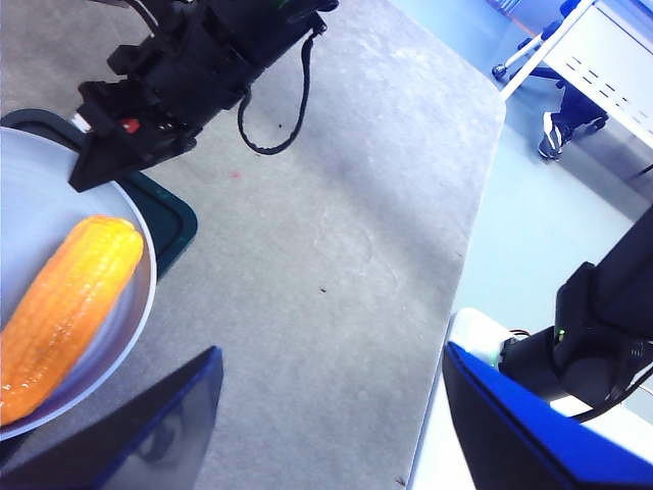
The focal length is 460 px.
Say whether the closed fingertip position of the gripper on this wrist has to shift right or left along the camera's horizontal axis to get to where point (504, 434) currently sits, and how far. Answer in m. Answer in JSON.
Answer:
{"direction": "right", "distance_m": 0.031}

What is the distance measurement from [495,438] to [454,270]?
431 mm

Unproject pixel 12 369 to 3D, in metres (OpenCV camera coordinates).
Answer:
(-0.174, 0.067, 0.251)

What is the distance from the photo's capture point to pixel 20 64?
1.282 feet

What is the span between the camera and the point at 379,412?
0.383m

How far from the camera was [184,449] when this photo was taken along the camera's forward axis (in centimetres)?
9.8

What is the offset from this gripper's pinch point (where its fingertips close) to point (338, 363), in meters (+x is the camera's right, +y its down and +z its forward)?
(0.002, 0.070, 0.266)

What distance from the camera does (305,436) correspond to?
346 mm

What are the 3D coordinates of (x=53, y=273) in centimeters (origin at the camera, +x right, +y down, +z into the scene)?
(-16.7, 1.6, 27.7)

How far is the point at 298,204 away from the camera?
0.455 meters

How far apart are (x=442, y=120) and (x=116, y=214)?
1.520ft

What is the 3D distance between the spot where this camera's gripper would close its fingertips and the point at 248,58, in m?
0.210

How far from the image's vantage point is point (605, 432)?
0.484 meters

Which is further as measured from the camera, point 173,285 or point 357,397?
point 357,397

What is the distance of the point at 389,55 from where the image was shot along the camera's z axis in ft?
2.204

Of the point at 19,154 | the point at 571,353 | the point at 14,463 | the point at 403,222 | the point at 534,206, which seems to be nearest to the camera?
the point at 14,463

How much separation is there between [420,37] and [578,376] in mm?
576

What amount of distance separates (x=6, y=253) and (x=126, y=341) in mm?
104

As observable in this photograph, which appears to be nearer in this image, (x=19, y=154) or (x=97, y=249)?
(x=97, y=249)

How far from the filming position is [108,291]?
29.5 centimetres

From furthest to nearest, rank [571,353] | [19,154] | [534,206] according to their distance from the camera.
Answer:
1. [534,206]
2. [571,353]
3. [19,154]

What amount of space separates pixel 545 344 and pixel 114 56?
40.4cm

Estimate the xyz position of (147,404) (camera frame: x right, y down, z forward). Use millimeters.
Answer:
(-36, 31, 90)

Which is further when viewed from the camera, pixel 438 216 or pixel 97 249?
pixel 438 216

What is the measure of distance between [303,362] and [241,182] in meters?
0.178

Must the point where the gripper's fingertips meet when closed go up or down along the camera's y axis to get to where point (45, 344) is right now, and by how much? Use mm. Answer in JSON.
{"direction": "down", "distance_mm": 27}

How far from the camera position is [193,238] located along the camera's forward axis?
14.89 inches
